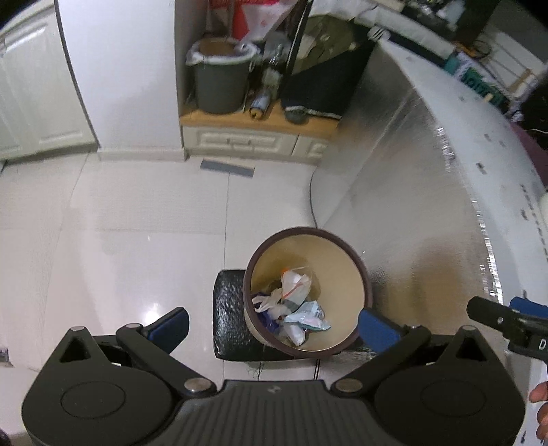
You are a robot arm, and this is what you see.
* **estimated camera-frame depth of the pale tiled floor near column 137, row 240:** 91.6cm.
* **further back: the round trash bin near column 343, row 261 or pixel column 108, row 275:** Pixel column 108, row 275.
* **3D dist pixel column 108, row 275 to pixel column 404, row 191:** 101.1cm.
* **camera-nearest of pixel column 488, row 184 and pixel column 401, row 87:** Pixel column 488, row 184.
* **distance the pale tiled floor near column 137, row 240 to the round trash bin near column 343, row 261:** 80.0cm.
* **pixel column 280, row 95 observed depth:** 98.0cm.
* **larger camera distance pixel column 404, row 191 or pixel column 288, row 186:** Pixel column 288, row 186.
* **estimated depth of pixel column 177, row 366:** 6.4cm.
